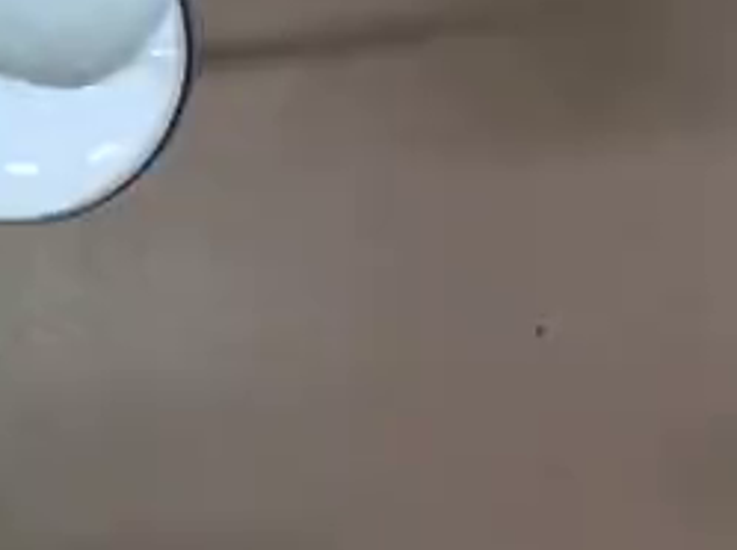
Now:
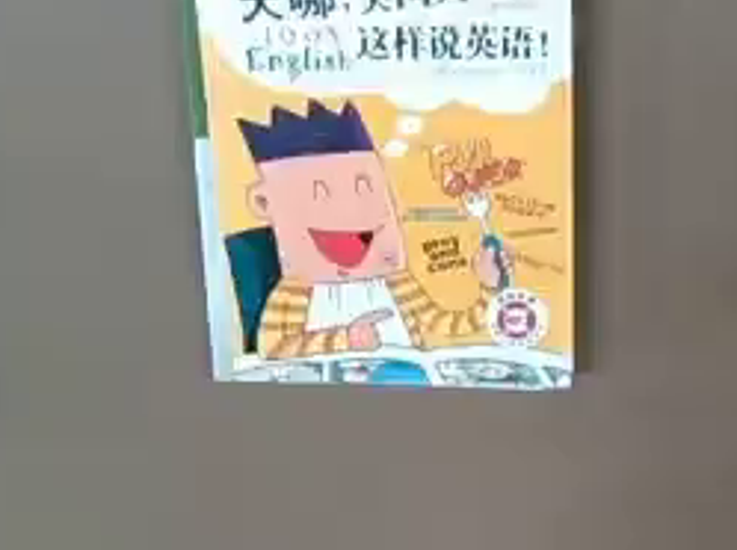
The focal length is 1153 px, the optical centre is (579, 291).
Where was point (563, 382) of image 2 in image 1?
out of view
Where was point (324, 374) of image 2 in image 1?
out of view
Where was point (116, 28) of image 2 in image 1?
out of view
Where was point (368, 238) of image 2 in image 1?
out of view
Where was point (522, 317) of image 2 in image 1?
out of view
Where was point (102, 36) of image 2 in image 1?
out of view
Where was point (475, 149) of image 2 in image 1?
out of view
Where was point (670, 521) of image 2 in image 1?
out of view
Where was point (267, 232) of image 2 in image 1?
out of view
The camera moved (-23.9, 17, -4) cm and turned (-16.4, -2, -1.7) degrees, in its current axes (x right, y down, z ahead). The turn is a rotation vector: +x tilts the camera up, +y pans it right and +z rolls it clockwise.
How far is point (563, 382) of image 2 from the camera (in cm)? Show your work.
Match in image 1: out of view, so can't triangulate
Estimated depth ≈ 58.7 cm
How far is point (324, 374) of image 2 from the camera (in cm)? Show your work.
Match in image 1: out of view, so can't triangulate
Estimated depth ≈ 59.4 cm
